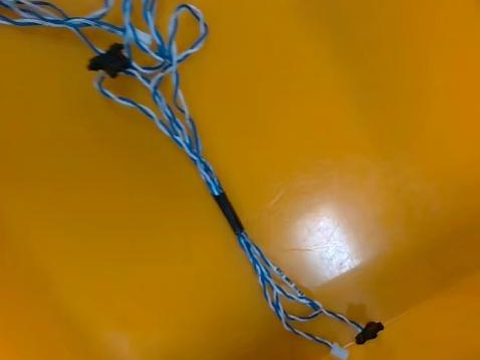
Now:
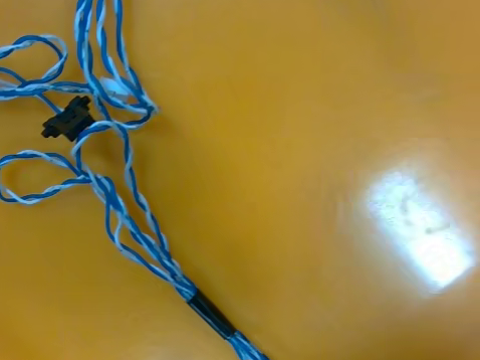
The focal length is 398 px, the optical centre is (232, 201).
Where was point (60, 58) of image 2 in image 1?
[106, 6]
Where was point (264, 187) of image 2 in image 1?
[238, 139]
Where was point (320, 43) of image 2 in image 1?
[298, 42]
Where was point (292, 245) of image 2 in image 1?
[250, 189]
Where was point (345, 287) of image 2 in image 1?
[284, 229]
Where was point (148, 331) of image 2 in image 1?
[122, 240]
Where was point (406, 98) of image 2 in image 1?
[349, 94]
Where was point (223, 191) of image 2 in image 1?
[207, 135]
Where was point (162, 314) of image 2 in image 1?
[137, 227]
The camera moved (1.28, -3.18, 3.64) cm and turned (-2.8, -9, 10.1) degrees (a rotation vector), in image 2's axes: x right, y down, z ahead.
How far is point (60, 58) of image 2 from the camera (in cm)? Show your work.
In image 1: (106, 6)
Lens distortion: small
Without the rotation = (106, 6) rotated by (2.8, 9, -10.1) degrees = (137, 10)
Parallax in x = 137 - 60 = 77 px
Pixels from centre = 137 - 232 = -95 px
Depth = (focal length × move right - pixels from centre × move ahead) / parallax = (398 × 1.28 - (-95) × 3.64) / 77 = (509.44 - (-345.8)) / 77 = 855.24 / 77 = 11.1 cm
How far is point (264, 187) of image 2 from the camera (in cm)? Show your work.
In image 1: (238, 139)
Lens distortion: small
Without the rotation = (238, 139) rotated by (2.8, 9, -10.1) degrees = (288, 112)
Parallax in y = 112 - 187 = -75 px
Pixels from centre = 112 - 201 = -89 px
Depth = (focal length × move down - pixels from centre × move ahead) / parallax = (398 × (-3.18) - (-89) × 3.64) / (-75) = (-1265.64 - (-323.96)) / (-75) = -941.68 / (-75) = 12.6 cm
